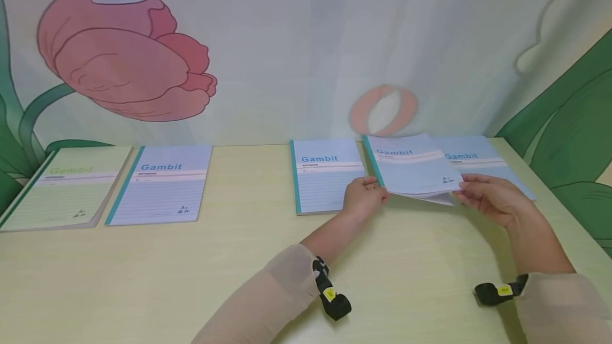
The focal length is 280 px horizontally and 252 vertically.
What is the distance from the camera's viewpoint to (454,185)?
45.3cm

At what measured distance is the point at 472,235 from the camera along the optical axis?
0.461 m

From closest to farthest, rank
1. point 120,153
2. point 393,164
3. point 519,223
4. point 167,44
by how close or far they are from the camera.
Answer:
point 519,223 → point 167,44 → point 393,164 → point 120,153

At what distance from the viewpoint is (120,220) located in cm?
46.8

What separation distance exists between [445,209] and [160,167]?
0.553m

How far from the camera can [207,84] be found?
0.488 m

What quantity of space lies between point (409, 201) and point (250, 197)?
296 millimetres

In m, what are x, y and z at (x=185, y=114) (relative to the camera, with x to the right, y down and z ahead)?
(-0.227, -0.120, 0.536)

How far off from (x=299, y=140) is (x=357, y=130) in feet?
0.421

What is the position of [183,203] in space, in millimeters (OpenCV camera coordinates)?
(-215, 63, 494)

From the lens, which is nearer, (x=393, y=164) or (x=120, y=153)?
(x=393, y=164)

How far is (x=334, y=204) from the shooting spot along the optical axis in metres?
0.496

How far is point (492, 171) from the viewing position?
1.833 ft

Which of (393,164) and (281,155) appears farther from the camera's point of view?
(281,155)

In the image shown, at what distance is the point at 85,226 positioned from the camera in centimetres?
46.0

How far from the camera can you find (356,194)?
39.6 centimetres

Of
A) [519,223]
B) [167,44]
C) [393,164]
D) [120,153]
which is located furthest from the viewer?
[120,153]

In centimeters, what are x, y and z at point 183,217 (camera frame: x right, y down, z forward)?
(-20.8, 8.6, 47.8)

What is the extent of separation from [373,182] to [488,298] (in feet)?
0.796

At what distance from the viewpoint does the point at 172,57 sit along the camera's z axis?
17.48 inches

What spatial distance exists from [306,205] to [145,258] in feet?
0.881

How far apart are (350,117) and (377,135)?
86mm
